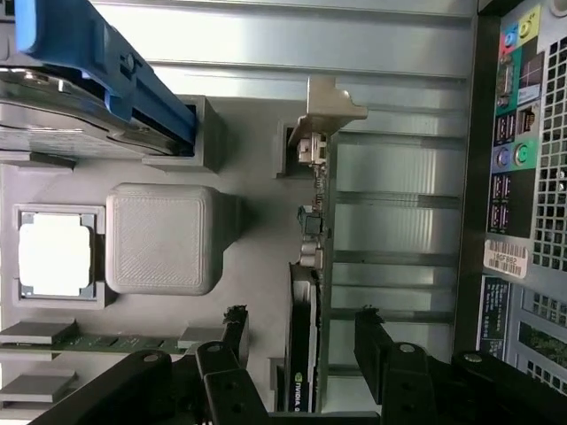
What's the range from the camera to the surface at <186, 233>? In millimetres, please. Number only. 87
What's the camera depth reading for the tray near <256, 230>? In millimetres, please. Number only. 230
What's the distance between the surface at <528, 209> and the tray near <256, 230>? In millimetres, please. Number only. 156
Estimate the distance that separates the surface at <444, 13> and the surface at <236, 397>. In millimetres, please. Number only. 256
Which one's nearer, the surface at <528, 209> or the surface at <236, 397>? surface at <236, 397>
